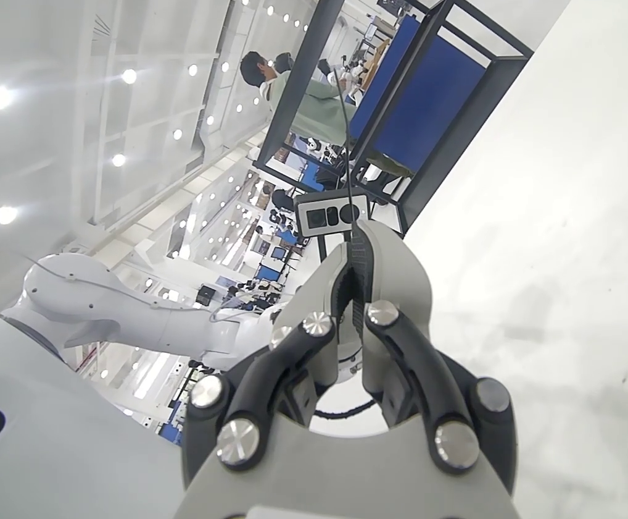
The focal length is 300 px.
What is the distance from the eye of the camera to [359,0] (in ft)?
15.094

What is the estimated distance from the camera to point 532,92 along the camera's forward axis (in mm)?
371

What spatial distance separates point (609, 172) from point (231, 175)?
653.2 centimetres

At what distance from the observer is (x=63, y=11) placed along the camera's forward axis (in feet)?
9.010

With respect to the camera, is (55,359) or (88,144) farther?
(88,144)

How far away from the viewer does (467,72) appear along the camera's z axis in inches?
48.26

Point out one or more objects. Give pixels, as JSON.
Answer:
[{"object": "thin black zip tie", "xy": [348, 164]}]

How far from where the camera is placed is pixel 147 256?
5.288m

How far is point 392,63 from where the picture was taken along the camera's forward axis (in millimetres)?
1408

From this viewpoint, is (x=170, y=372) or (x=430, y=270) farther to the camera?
(x=170, y=372)

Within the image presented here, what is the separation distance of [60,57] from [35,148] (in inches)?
40.63

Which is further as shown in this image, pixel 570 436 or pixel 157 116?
pixel 157 116

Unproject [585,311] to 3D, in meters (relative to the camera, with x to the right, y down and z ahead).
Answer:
(0.208, 0.041, 0.204)

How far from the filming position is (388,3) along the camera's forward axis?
14.190 feet

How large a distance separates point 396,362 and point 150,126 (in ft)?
18.609

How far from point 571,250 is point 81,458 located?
51.9 centimetres

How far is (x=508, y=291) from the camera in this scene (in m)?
0.285

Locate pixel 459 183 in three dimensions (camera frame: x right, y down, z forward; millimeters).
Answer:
(250, -128, 473)
